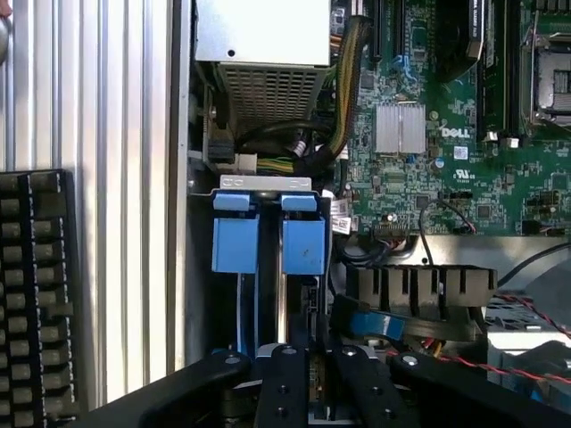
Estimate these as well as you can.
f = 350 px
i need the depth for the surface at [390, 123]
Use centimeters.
30.7 centimeters
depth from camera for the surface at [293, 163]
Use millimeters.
243 millimeters
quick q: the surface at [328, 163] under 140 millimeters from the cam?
no
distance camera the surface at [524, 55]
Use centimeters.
32.0 centimeters
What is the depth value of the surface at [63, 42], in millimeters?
324 millimeters
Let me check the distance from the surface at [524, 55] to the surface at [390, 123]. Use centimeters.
14.5 centimeters
